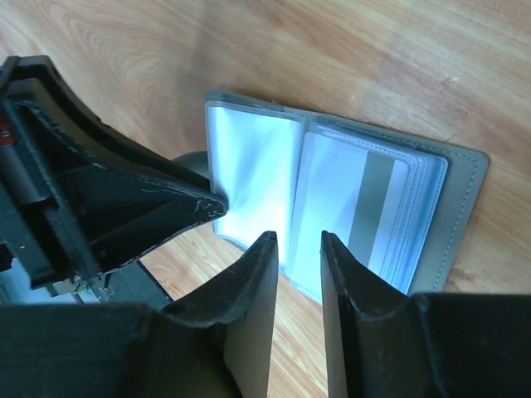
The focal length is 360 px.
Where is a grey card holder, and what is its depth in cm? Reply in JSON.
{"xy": [315, 172], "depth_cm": 17.7}
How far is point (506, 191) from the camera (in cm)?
14.2
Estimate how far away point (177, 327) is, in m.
0.04
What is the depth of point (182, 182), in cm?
20.1
